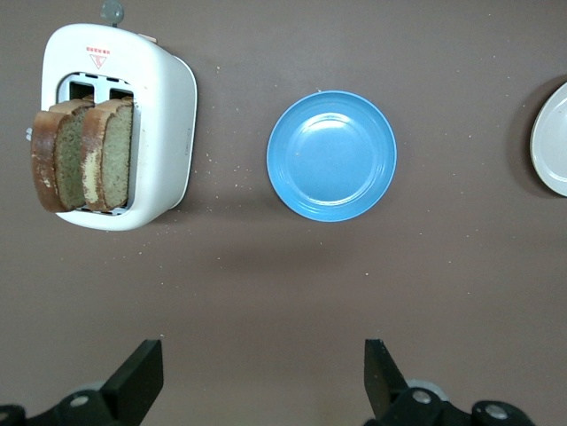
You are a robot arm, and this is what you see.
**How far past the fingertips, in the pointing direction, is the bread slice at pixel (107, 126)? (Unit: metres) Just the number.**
0.16

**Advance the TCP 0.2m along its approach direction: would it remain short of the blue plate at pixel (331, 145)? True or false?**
True.

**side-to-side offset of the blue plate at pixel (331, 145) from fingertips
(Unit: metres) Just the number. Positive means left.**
-0.08

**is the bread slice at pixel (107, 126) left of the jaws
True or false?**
True.

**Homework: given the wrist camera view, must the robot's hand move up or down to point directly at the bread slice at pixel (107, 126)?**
up

